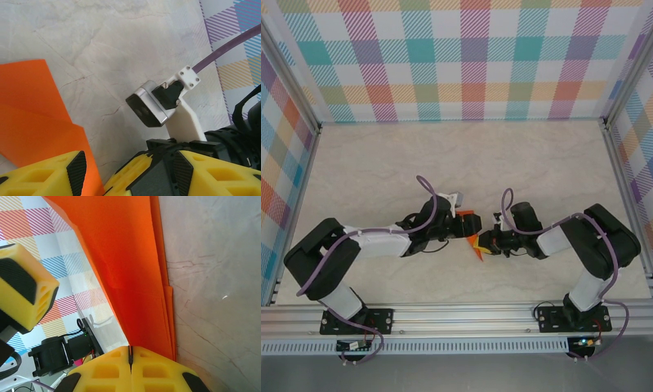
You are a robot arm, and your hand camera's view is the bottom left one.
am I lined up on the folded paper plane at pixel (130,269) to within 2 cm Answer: No
